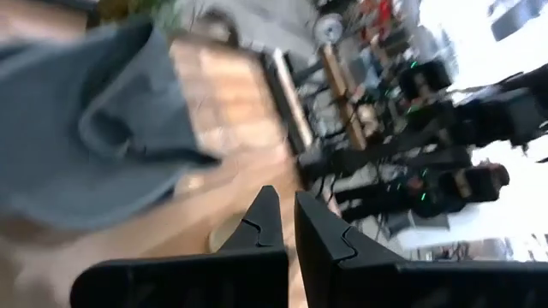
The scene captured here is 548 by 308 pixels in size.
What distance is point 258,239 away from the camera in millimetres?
65

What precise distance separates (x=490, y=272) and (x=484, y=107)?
1.210 feet

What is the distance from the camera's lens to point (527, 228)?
3.535 metres

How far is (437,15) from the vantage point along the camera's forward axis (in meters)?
3.549

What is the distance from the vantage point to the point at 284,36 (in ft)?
11.969

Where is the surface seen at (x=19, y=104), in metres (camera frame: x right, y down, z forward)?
(-0.189, -0.038, 0.202)

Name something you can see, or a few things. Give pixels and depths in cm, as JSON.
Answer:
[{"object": "grey hat", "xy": [94, 145], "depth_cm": 26.3}]

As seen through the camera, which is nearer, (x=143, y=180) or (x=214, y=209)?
(x=143, y=180)

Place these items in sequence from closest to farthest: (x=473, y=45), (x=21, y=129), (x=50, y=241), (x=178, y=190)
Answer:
(x=21, y=129)
(x=50, y=241)
(x=178, y=190)
(x=473, y=45)

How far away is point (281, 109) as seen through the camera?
82.6 centimetres

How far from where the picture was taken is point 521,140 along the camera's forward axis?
30.7 centimetres

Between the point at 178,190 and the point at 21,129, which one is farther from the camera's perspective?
the point at 178,190

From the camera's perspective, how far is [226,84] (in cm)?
62.7

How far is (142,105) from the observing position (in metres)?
0.306

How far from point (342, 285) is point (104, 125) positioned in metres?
0.282

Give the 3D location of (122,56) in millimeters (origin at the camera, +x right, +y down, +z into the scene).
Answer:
(-149, -96, 266)

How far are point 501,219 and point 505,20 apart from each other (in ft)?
8.235

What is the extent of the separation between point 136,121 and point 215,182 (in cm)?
22.0
